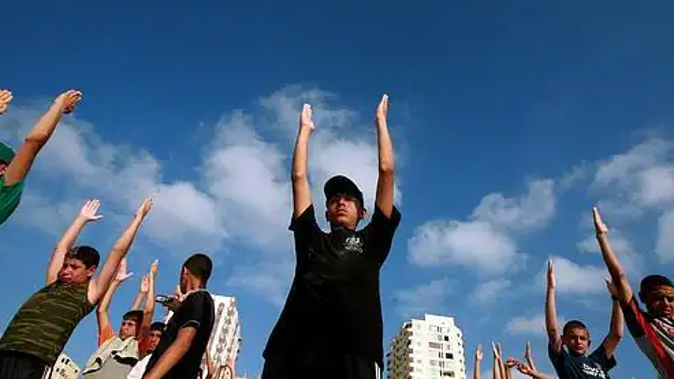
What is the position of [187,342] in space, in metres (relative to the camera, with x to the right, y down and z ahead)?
(-1.35, 1.40, 4.16)

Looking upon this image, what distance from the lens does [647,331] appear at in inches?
179

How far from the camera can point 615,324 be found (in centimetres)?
608

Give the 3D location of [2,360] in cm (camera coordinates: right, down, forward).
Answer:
(-305, 157, 428)

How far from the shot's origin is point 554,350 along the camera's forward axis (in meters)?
6.34

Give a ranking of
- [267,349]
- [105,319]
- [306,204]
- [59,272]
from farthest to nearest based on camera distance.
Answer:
[105,319] → [59,272] → [306,204] → [267,349]

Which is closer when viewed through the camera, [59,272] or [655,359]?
[655,359]

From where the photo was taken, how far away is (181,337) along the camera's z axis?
417 cm

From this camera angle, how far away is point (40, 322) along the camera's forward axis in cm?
463

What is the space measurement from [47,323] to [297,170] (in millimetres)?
3161

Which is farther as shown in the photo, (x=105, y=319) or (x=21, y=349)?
(x=105, y=319)

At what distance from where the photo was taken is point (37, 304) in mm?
4850

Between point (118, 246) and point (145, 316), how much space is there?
216 cm

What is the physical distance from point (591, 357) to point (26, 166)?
719 cm

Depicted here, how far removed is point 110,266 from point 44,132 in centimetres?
188

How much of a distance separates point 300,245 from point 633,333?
3946 millimetres

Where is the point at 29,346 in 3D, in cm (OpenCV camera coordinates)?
(-286, 147, 436)

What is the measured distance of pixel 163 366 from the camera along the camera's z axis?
3.93 meters

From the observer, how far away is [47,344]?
4.51 meters

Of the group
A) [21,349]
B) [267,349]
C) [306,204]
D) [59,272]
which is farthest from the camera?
[59,272]

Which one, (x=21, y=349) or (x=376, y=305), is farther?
(x=21, y=349)

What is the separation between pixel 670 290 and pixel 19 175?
260 inches

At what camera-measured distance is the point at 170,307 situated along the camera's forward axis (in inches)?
195
